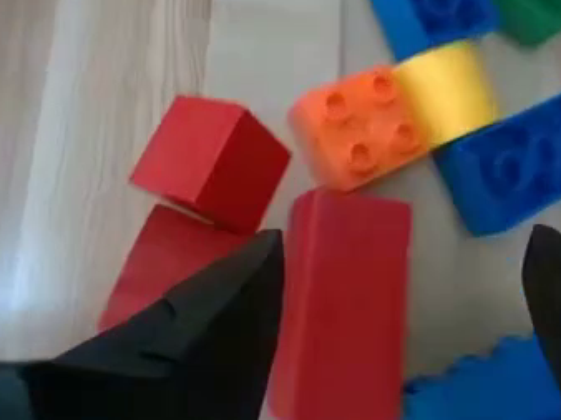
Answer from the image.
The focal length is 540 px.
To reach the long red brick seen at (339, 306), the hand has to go left.
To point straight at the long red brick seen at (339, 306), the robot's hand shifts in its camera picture down.
